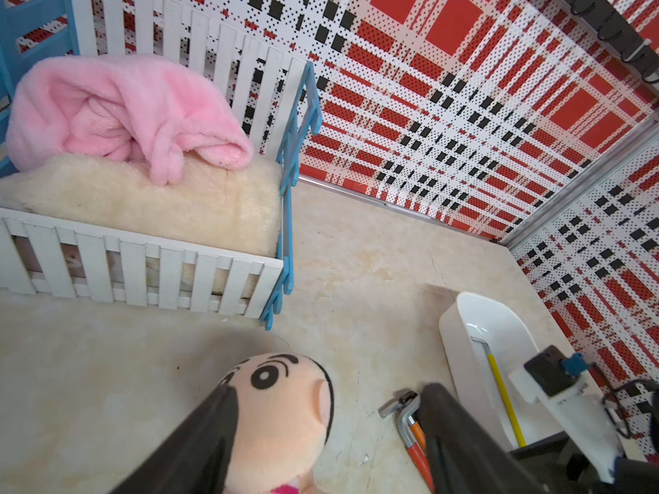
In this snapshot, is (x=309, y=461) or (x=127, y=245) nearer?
(x=309, y=461)

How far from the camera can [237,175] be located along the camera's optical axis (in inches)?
13.61

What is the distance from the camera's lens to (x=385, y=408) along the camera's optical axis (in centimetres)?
35.5

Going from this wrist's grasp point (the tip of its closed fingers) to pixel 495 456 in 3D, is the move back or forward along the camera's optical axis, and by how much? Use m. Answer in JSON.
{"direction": "back", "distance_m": 0.032}

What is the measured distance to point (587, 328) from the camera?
0.695 metres

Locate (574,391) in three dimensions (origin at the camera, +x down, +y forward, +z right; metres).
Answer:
(0.116, 0.240, 0.210)

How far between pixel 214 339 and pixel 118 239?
13.9 centimetres

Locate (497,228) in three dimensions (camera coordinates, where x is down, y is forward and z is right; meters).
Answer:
(-0.054, 0.849, 0.511)

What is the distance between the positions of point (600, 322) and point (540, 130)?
456 mm

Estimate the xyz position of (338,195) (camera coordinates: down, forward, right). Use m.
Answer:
(-0.107, 0.608, 0.020)

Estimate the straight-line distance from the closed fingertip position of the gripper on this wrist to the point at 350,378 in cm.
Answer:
28.5

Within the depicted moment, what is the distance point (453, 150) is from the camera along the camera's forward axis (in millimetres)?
646

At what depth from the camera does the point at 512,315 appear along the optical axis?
49.9 centimetres

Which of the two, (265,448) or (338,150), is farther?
(338,150)

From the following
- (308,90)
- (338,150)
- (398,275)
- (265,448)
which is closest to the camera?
(265,448)

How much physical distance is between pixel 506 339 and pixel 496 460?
1.824 feet

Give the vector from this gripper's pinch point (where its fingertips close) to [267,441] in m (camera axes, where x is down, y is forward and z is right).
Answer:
(0.078, 0.099, -0.042)

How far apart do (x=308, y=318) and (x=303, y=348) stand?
1.67 inches

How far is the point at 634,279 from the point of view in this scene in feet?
2.094

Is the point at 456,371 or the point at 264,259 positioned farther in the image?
the point at 456,371

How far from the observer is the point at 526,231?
0.846 metres

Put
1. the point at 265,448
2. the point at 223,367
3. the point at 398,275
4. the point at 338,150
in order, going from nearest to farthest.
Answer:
1. the point at 265,448
2. the point at 223,367
3. the point at 398,275
4. the point at 338,150

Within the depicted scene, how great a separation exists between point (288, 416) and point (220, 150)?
10.30 inches

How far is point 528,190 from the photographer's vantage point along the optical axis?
759mm

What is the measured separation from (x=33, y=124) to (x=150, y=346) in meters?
0.211

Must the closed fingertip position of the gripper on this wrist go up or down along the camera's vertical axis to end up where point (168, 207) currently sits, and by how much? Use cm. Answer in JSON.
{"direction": "up", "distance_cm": 8.6}

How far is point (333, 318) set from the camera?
40.1 cm
